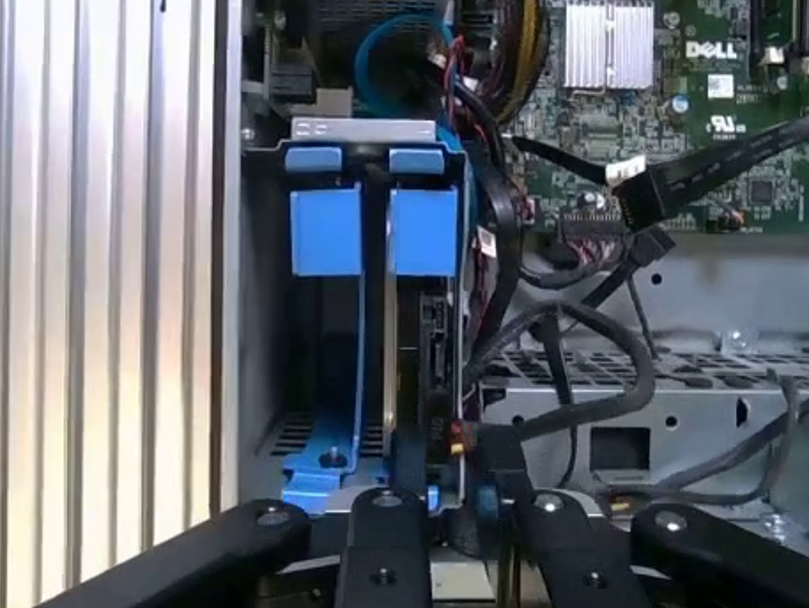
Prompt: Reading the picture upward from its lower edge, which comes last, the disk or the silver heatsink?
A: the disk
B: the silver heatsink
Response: B: the silver heatsink

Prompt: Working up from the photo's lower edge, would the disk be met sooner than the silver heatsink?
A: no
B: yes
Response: B: yes

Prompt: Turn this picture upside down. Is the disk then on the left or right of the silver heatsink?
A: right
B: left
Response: A: right

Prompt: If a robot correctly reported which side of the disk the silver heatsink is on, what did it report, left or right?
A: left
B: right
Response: B: right

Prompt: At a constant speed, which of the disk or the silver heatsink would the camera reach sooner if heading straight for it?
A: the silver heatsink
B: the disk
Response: B: the disk

